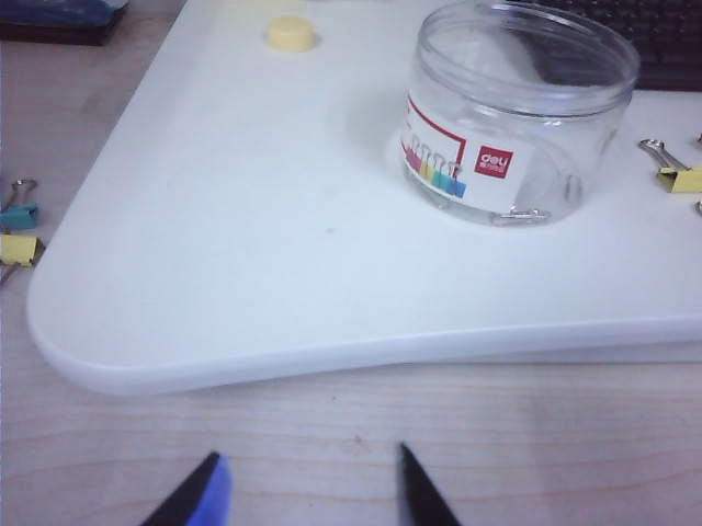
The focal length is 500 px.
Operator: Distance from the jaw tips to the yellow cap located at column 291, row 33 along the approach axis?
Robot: About 32 cm along the axis.
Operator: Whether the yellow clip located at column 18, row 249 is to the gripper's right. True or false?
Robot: false
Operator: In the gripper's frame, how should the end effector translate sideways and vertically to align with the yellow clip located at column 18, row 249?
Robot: Go 18 cm left and 5 cm down.
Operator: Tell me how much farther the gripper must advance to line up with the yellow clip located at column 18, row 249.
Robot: The yellow clip located at column 18, row 249 is 18 cm ahead.
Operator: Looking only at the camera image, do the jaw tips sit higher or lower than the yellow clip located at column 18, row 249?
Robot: The jaw tips are lower in the camera image.
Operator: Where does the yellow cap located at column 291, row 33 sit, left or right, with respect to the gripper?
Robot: Left, judging by the image.
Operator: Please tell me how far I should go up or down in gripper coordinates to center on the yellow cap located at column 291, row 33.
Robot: Shift 5 cm up.
